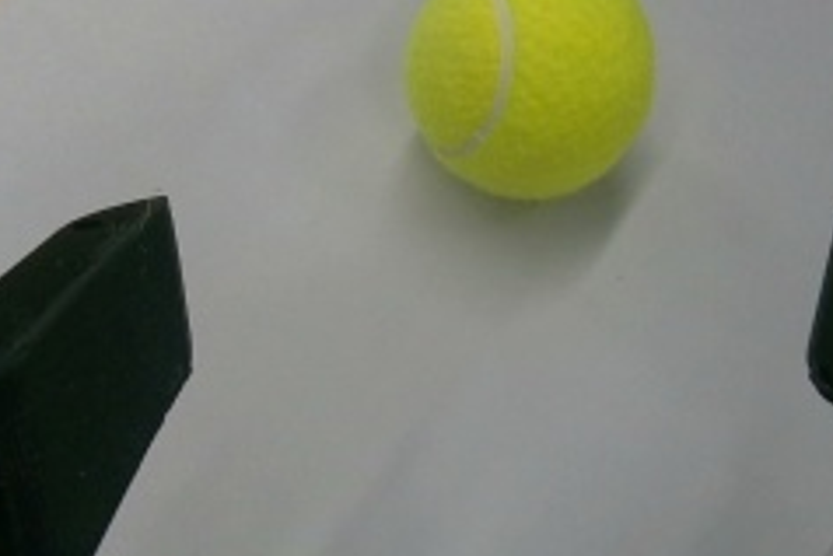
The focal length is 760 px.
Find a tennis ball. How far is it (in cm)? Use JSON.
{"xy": [530, 36], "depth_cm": 17.5}
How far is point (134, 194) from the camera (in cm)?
22.1
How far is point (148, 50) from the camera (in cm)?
24.5
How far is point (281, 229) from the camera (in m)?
0.218
